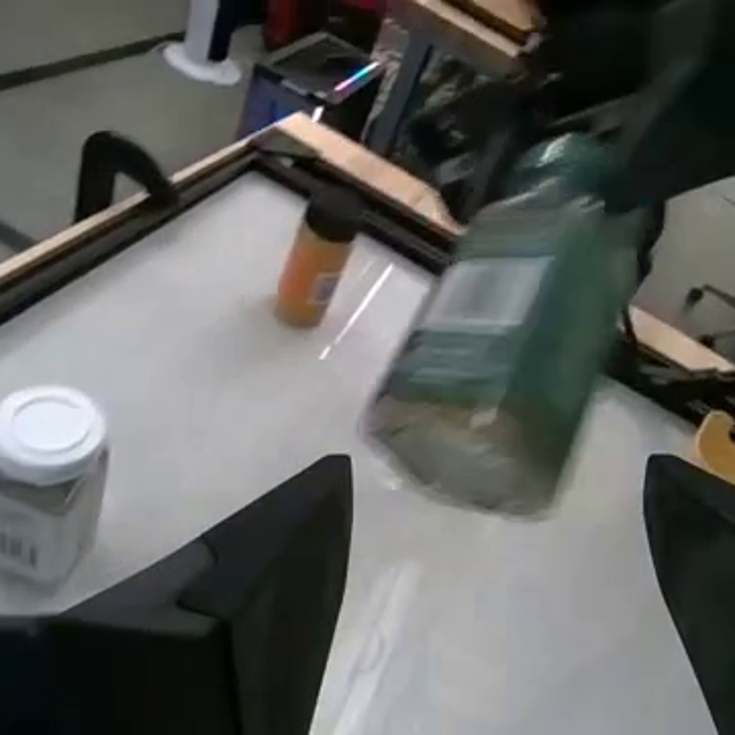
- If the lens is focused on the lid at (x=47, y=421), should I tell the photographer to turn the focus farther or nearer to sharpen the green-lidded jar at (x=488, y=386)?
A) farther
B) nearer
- B) nearer
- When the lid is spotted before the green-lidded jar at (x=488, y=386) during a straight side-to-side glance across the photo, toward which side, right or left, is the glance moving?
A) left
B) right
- B) right
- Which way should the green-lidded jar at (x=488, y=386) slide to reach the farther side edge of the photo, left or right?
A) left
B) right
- A) left
